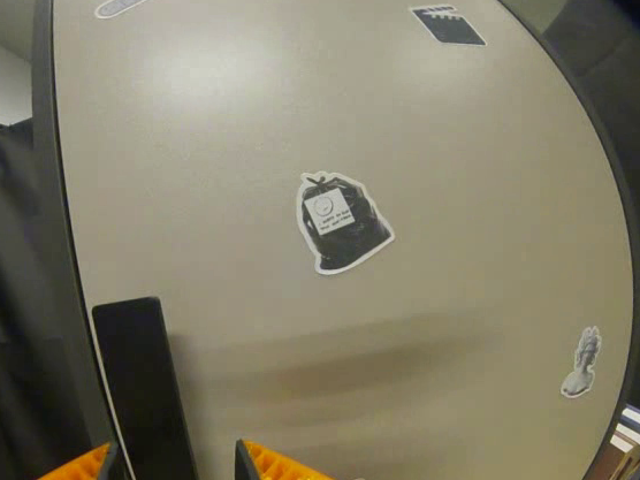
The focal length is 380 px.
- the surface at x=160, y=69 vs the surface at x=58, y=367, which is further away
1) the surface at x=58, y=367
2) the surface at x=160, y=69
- 1)
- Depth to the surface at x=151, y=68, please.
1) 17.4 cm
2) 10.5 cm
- 1)
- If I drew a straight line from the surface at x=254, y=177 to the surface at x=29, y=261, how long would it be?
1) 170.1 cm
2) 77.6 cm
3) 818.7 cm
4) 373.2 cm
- 2)
